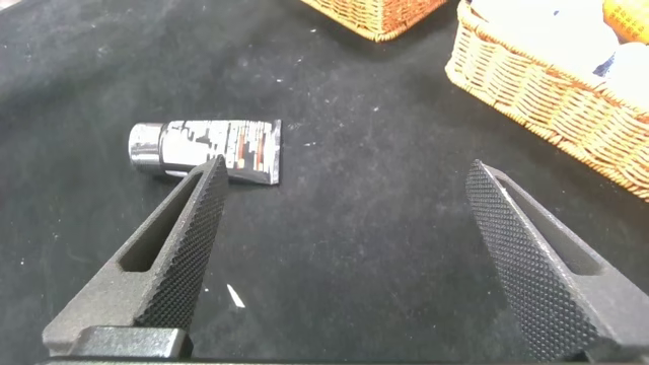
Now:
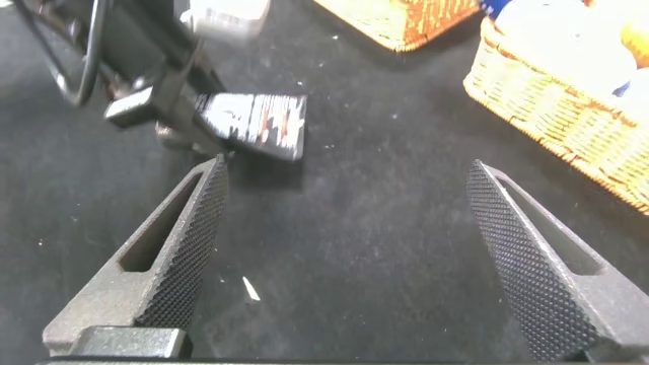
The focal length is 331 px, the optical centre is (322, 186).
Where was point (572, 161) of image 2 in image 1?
[559, 144]
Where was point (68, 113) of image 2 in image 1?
[44, 126]
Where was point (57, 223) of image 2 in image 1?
[38, 241]
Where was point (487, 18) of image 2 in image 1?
[463, 1]
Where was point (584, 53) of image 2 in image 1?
[564, 31]
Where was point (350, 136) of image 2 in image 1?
[331, 132]
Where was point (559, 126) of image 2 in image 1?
[543, 108]
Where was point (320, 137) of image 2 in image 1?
[301, 135]
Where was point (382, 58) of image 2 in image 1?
[362, 48]
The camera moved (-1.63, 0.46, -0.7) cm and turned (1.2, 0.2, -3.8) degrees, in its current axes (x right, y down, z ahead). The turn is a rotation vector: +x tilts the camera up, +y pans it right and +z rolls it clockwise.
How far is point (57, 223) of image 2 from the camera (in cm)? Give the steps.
Match in image 1: (38, 241)
Lens distortion: small
Without the rotation = (38, 241) rotated by (-1.2, -0.2, 3.8) degrees = (32, 229)
Disparity in x = 32 - 57 = -25 px
Pixels from centre = 32 - 322 = -290 px
Depth = (focal length * move right - pixels from centre * move ahead) / disparity = (331 * (-1.63) - (-290) * (-0.7)) / (-25) = (-539.53 - 203) / (-25) = -742.53 / (-25) = 29.7 cm
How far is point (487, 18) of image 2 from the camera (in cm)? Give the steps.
Match in image 1: (463, 1)
Lens distortion: small
Without the rotation = (463, 1) rotated by (-1.2, -0.2, 3.8) degrees = (472, 20)
Disparity in x = 472 - 487 = -15 px
Pixels from centre = 472 - 322 = 150 px
Depth = (focal length * move right - pixels from centre * move ahead) / disparity = (331 * (-1.63) - 150 * (-0.7)) / (-15) = (-539.53 - (-105)) / (-15) = -434.53 / (-15) = 29.0 cm
